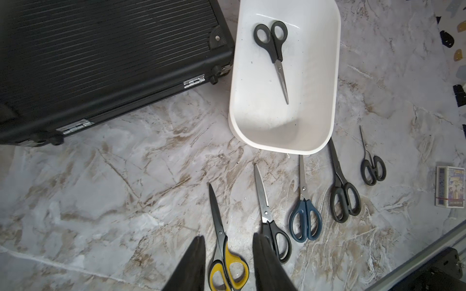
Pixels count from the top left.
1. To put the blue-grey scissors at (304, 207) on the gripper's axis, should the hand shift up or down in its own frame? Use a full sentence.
To aim directly at the blue-grey scissors at (304, 207), the end effector must shift, in its own frame, down.
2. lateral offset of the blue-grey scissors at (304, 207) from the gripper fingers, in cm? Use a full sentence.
The left/right gap between the gripper fingers and the blue-grey scissors at (304, 207) measures 13.4 centimetres right.
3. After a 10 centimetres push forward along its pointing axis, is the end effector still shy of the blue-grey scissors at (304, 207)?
Yep.
